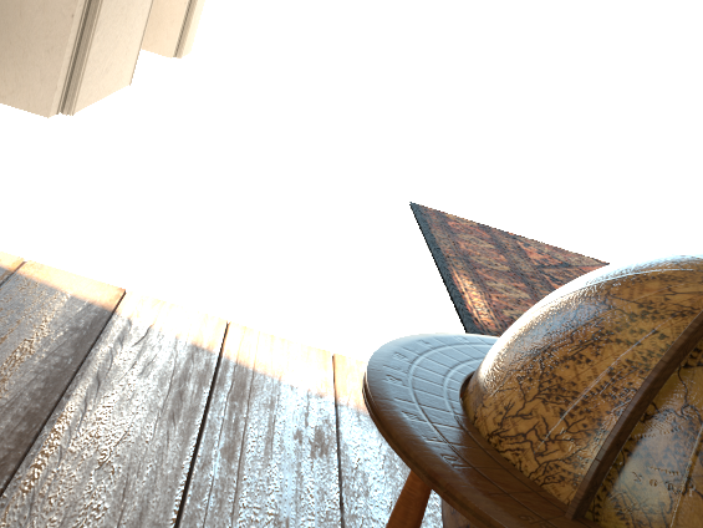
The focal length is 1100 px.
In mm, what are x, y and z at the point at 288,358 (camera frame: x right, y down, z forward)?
(-291, 430, 5028)

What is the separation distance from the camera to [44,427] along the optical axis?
11.6ft

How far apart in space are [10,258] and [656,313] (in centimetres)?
390

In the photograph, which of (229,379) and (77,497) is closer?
(77,497)

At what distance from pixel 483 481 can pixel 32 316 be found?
3180mm

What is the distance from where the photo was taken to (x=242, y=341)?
5.03 metres

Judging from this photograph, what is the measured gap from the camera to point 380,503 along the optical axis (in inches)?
151

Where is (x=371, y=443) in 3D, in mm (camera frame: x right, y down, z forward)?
(76, 707, 4348)

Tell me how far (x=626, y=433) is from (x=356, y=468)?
2.51 m

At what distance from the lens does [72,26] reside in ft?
28.3

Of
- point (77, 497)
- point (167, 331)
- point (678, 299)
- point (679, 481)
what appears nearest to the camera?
point (679, 481)

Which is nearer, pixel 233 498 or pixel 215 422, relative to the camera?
pixel 233 498

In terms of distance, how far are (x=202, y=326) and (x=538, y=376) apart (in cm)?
337

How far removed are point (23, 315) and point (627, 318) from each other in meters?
3.19

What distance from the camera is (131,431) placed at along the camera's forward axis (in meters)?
3.73

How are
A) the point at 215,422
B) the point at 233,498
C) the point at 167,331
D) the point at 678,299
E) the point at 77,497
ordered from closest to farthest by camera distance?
the point at 678,299 → the point at 77,497 → the point at 233,498 → the point at 215,422 → the point at 167,331

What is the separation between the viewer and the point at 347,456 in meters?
4.15

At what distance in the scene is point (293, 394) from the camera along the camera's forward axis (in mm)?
4606

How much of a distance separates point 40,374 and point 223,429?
27.4 inches

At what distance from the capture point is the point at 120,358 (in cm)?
434

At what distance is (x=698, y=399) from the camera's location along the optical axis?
5.42 ft

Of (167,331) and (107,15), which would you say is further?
(107,15)

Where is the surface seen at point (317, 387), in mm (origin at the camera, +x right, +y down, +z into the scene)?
(-147, 536, 4773)
